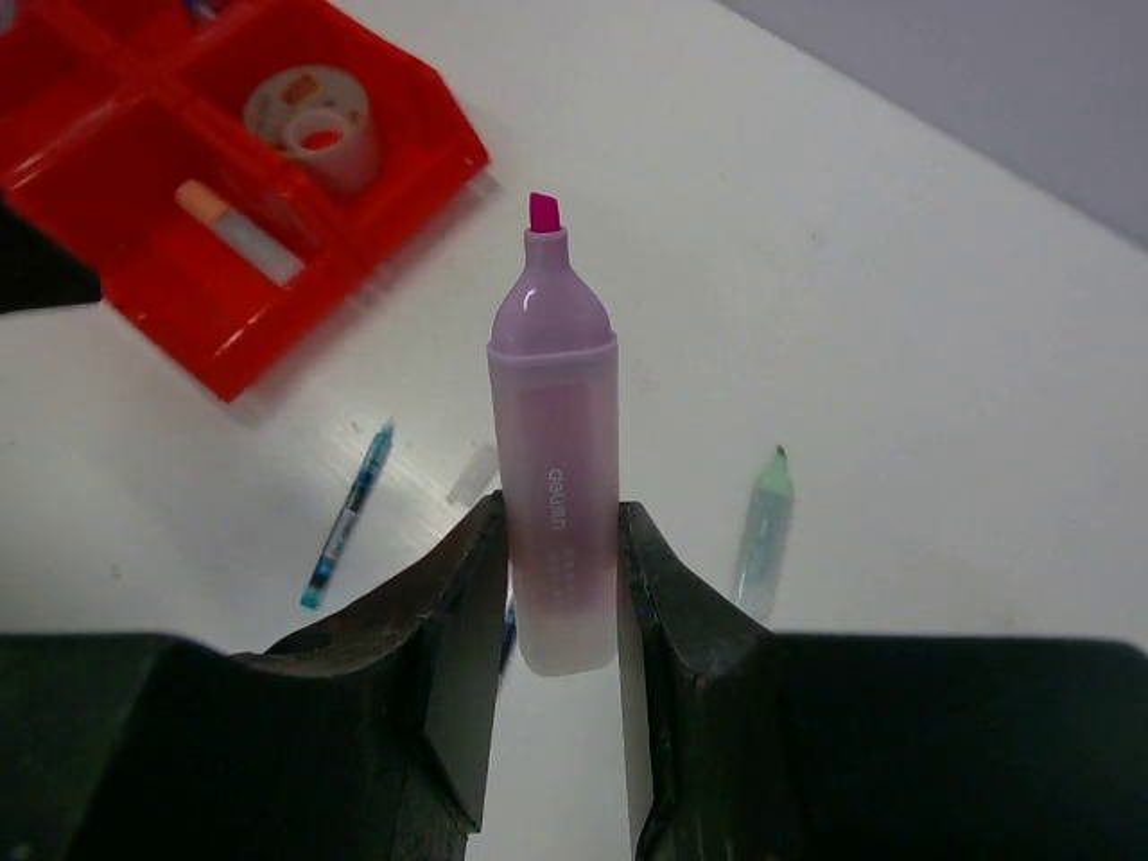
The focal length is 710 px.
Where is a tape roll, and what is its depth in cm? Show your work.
Location: (313, 117)
Edge pixels: (267, 79), (379, 156)
Apparent size = sqrt((379 - 267)^2 + (156 - 79)^2) = 136 px
Physical size: about 9.5 cm
Distance from the camera = focal length * physical size / apparent size = 710 * 9.5 / 136 = 49.6 cm
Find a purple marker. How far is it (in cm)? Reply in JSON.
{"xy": [553, 485], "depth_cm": 13.8}
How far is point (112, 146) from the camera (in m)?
0.444
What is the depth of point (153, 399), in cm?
45.1
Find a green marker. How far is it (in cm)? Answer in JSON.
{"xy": [765, 530], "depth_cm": 40.9}
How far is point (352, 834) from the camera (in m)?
0.061
